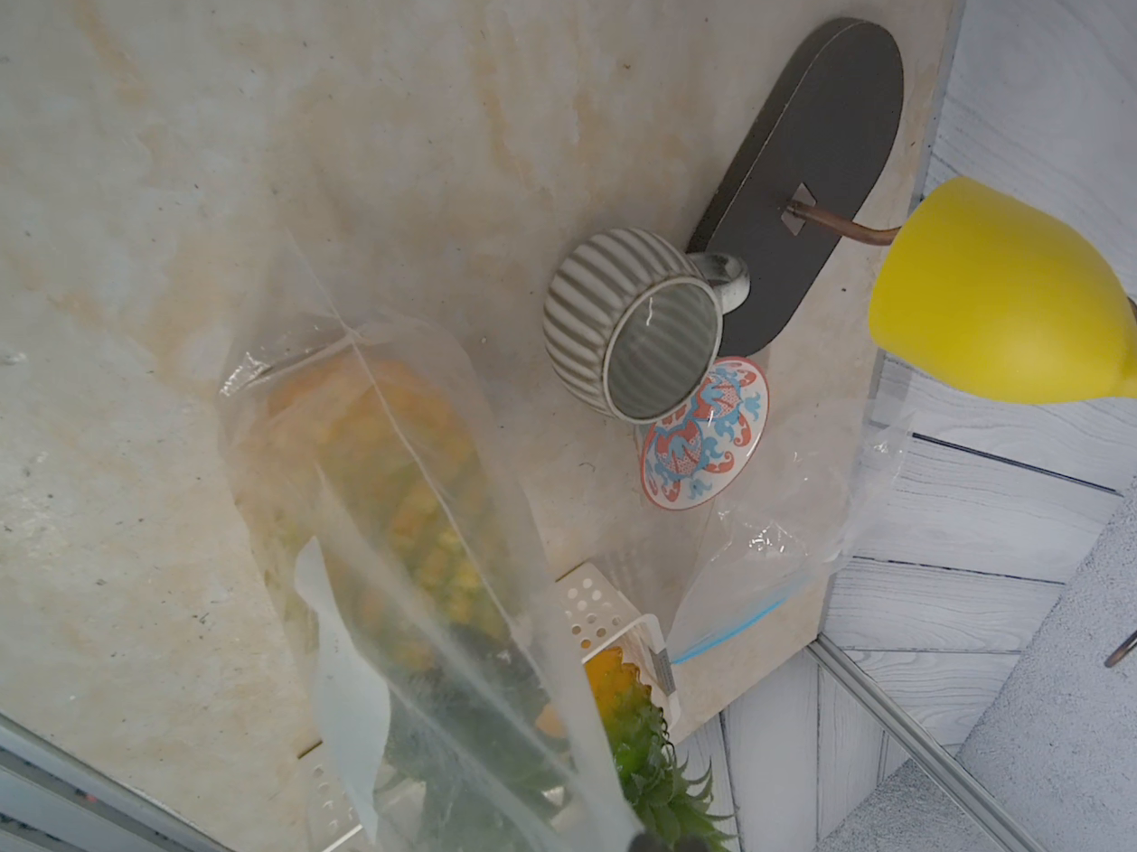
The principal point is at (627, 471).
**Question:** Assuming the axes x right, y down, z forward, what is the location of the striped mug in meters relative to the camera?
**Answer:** (-0.006, -0.104, 0.319)

